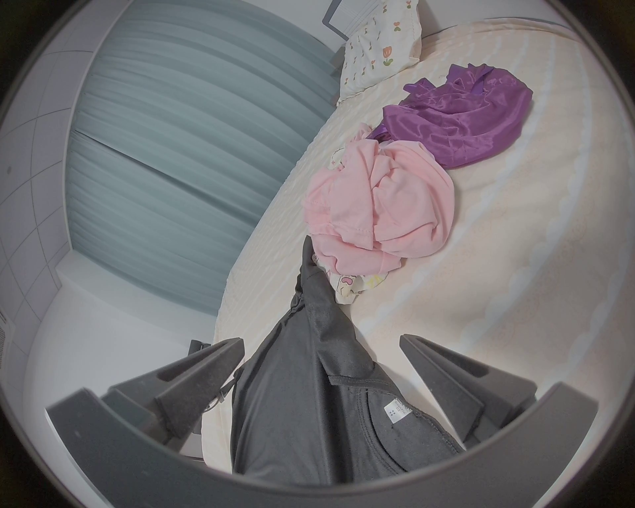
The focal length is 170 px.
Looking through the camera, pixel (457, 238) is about 5.7 inches away.
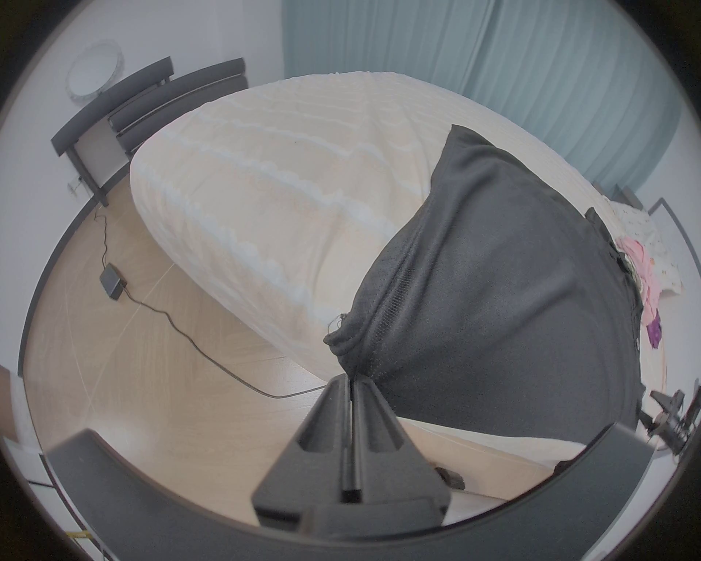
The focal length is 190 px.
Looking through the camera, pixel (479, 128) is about 13.2 inches away.
